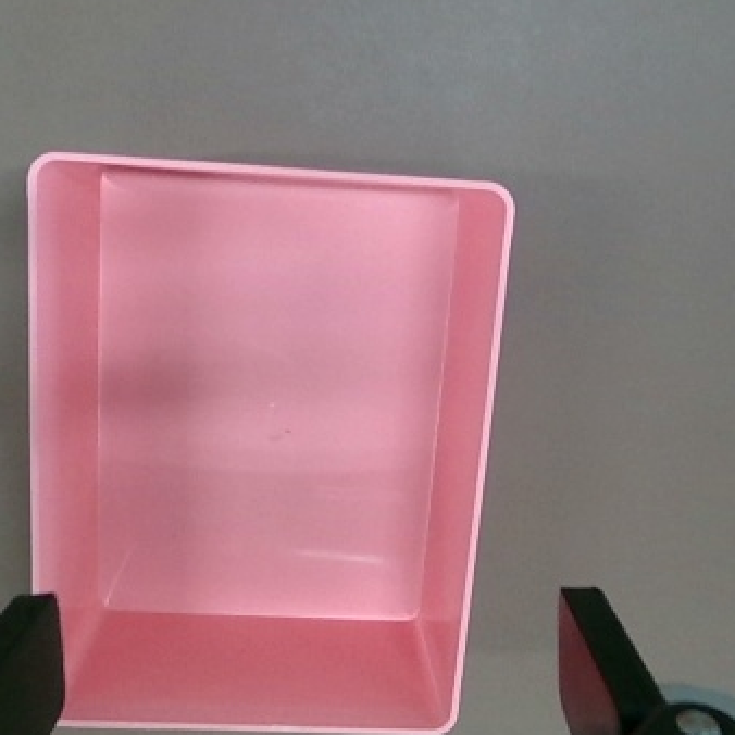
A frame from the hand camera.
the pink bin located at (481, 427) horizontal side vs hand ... right
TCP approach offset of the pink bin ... 28.7 centimetres
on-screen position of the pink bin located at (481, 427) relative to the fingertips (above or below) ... above
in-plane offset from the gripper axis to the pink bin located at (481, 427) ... right by 7.6 centimetres / down by 4.4 centimetres
